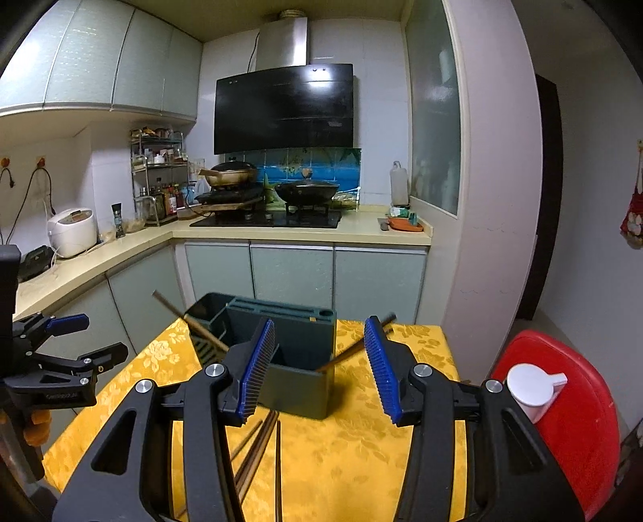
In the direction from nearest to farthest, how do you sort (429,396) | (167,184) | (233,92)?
(429,396) < (233,92) < (167,184)

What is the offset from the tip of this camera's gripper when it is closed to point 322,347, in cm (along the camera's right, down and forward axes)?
(0.3, 7.6, 19.1)

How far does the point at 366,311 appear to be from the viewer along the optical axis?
3.551 ft

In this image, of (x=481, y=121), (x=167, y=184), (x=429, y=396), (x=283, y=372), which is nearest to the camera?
(x=429, y=396)

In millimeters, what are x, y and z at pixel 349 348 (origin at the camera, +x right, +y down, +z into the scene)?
(32, 91, 253)

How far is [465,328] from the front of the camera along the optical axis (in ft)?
2.429

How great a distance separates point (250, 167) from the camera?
120.9 cm

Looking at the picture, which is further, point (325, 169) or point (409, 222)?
point (325, 169)

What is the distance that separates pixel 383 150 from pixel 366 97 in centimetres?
35.3

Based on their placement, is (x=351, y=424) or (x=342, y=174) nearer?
(x=351, y=424)

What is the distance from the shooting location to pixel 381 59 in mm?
1109

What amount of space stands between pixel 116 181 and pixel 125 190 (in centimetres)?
9.5

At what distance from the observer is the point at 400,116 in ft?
4.061

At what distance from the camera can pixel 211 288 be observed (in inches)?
45.73

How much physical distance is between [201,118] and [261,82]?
546 millimetres

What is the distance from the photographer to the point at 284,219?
1.176 m

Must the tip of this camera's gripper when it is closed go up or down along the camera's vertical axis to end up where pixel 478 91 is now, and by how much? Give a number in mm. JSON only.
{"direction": "up", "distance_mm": 539}

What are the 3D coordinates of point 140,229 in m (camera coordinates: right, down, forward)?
(-1.009, -0.191, 1.127)

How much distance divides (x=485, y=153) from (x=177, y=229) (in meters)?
1.310

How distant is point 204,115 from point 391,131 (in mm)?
1258

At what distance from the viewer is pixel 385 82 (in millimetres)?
1170

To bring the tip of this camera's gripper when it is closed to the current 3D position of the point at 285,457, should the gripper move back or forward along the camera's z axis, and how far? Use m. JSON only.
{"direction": "forward", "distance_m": 0.131}

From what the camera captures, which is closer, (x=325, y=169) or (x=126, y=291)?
(x=126, y=291)

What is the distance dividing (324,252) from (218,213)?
719 millimetres

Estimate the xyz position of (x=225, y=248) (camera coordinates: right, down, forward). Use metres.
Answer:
(-0.425, -0.069, 1.067)

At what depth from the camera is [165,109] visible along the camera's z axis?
1.055 metres

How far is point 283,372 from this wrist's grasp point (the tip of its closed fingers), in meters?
0.203
